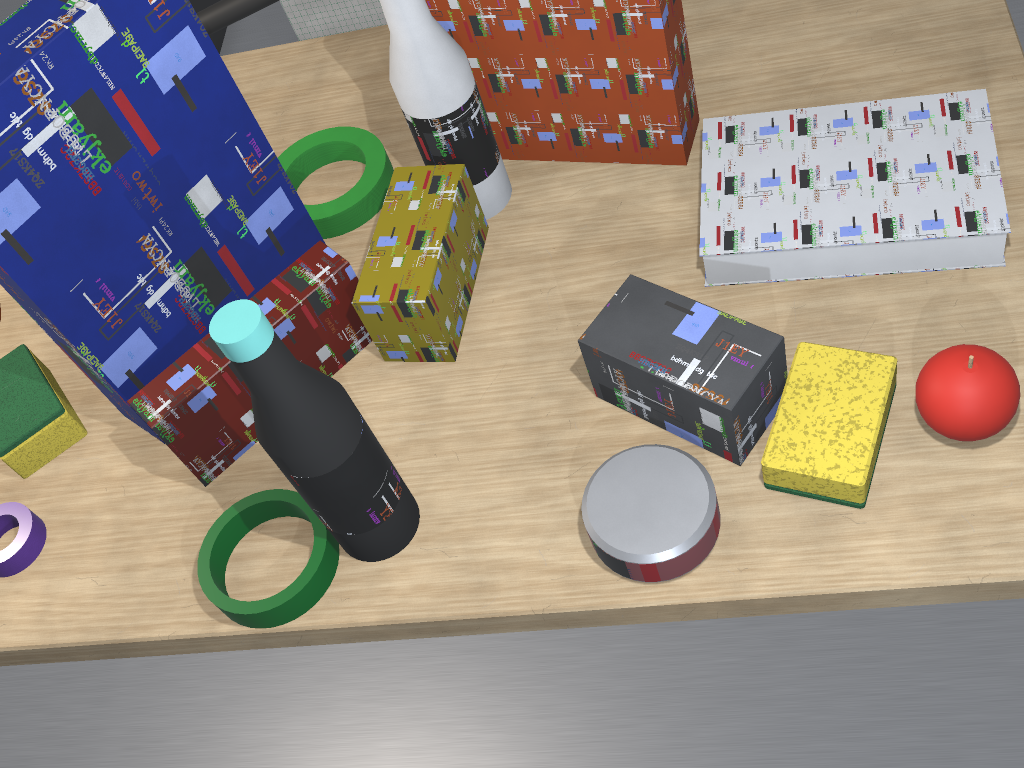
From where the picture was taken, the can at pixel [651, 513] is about seven hundred nine millimetres away.
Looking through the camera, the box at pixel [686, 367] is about seven hundred twenty-four millimetres away.
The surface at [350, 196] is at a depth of nine hundred sixty millimetres.
